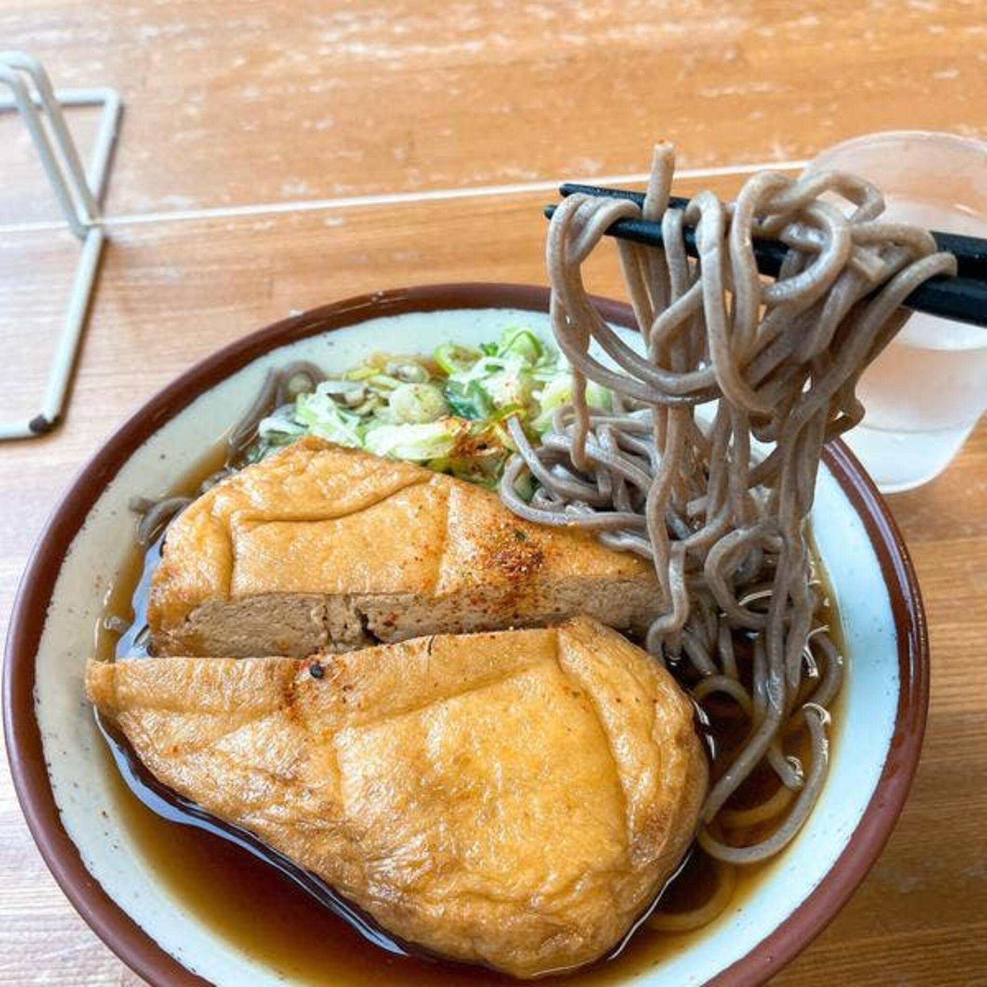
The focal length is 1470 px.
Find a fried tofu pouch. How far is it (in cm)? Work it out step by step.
Location: (442, 780)
Edges: (101, 712), (694, 825)
Size in pixels = √((694 − 101)² + (825 − 712)²) = 604 px
Physical size ≈ 12.3 cm
Depth = focal length × physical size / size in pixels = 1470 × 12.3 / 604 = 29.9 cm
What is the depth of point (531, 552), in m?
0.334
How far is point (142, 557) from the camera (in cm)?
35.8
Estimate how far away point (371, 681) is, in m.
0.309
